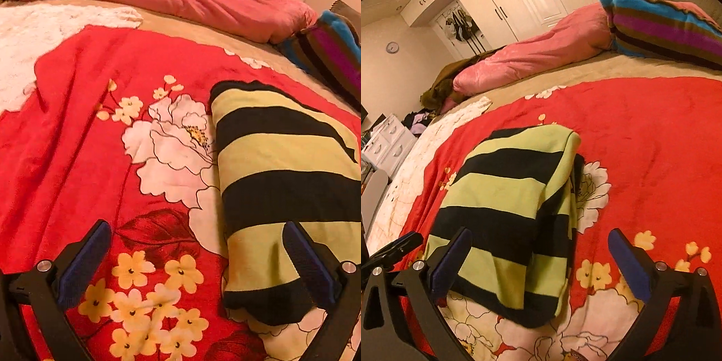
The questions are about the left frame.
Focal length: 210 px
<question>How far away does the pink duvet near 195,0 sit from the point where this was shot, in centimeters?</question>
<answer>48 centimeters.</answer>
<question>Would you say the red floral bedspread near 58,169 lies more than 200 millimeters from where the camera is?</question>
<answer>Nope.</answer>
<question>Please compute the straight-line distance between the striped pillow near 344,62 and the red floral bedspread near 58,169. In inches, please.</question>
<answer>32 inches.</answer>
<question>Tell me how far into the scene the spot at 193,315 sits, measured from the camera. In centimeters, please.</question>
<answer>13 centimeters.</answer>
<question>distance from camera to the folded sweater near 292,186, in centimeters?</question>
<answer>14 centimeters.</answer>
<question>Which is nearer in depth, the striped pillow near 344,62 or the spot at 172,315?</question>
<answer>The spot at 172,315.</answer>
